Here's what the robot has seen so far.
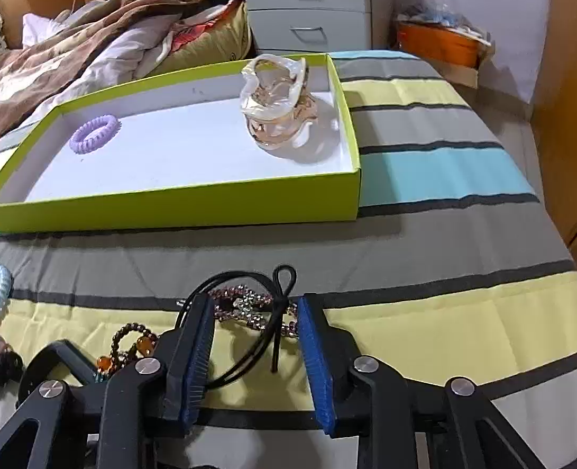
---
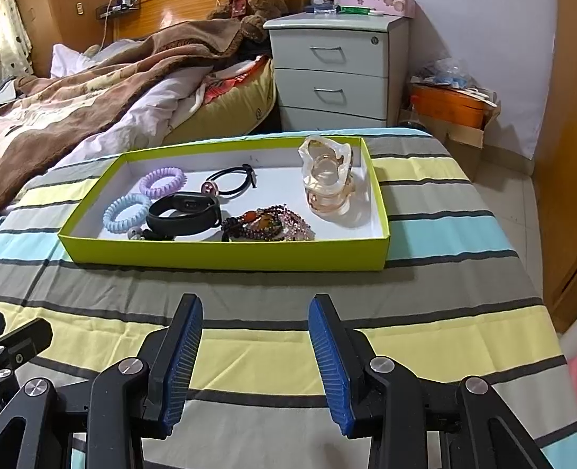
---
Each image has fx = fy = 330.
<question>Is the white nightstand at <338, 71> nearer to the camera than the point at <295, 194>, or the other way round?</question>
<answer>point at <295, 194></answer>
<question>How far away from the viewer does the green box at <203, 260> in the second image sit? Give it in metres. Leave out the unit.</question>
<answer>0.234</answer>
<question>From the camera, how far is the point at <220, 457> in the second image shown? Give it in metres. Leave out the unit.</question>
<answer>0.143</answer>
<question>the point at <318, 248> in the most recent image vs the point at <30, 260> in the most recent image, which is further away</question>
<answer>point at <30, 260> in the most recent image</answer>
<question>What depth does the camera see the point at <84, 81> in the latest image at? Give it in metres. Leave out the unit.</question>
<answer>1.082</answer>
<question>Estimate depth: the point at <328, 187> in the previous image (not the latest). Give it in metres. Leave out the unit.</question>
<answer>0.148</answer>
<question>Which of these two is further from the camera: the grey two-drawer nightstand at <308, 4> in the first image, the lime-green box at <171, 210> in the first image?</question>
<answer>grey two-drawer nightstand</answer>
